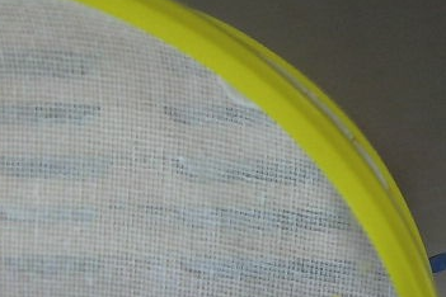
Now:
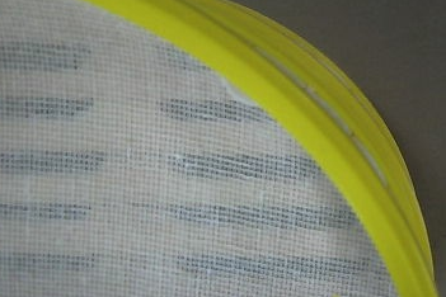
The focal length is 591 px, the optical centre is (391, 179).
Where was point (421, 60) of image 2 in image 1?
[358, 60]
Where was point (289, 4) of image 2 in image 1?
[250, 22]
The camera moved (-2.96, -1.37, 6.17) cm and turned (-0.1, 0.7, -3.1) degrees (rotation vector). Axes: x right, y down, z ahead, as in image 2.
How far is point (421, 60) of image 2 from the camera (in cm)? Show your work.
In image 1: (358, 60)
Lens distortion: small
Corrected for the turn = (358, 60) rotated by (0.1, -0.7, 3.1) degrees = (357, 57)
Shift in x = 357 - 421 = -64 px
Pixels from centre = 357 - 391 = -34 px
Depth = (focal length · move right - pixels from centre · move ahead) / shift = (591 · (-2.96) - (-34) · 6.17) / (-64) = (-1749.36 - (-209.78)) / (-64) = -1539.58 / (-64) = 24.1 cm
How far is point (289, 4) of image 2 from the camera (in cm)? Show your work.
In image 1: (250, 22)
Lens distortion: small
Corrected for the turn = (250, 22) rotated by (0.1, -0.7, 3.1) degrees = (251, 13)
Shift in x = 251 - 289 = -38 px
Pixels from centre = 251 - 391 = -140 px
Depth = (focal length · move right - pixels from centre · move ahead) / shift = (591 · (-2.96) - (-140) · 6.17) / (-38) = (-1749.36 - (-863.8)) / (-38) = -885.56 / (-38) = 23.3 cm
